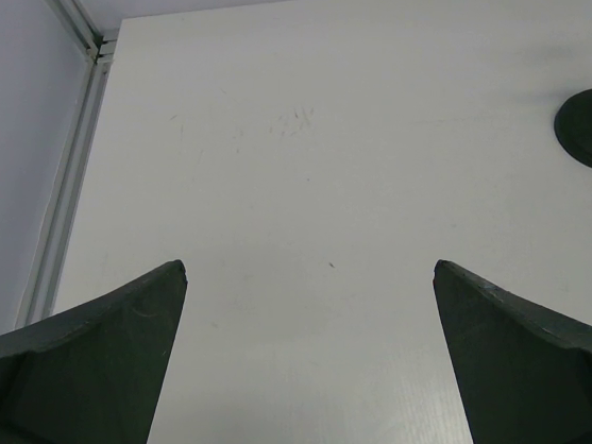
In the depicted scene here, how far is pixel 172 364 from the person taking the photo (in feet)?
1.309

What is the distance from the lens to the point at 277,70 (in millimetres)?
559

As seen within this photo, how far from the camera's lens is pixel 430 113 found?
49.7cm

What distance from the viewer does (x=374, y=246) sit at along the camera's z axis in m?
0.428

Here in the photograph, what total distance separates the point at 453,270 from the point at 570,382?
6.2 centimetres

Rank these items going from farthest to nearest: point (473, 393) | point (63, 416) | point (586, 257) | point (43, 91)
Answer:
point (43, 91), point (586, 257), point (473, 393), point (63, 416)

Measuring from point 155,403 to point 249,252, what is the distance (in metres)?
0.318

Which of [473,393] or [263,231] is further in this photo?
[263,231]

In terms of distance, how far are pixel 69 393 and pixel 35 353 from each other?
0.013 meters

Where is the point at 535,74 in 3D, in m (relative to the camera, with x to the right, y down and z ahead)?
(0.300, -0.184, 0.505)

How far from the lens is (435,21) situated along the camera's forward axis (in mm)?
568

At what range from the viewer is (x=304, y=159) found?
0.488 m

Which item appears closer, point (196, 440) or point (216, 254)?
point (196, 440)

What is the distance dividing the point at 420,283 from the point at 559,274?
0.441ft

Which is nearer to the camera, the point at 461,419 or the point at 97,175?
the point at 461,419

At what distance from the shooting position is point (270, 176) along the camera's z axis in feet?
1.584

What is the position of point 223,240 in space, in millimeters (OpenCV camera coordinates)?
(-77, 20, 453)

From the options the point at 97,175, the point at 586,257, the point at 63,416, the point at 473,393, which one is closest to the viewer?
the point at 63,416

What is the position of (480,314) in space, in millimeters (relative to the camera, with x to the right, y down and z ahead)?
(49, 24, 107)

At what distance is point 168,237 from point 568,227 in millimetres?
421

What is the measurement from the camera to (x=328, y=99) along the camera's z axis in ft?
1.725

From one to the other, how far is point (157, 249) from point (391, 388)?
0.279 meters

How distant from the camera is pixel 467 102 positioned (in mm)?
498
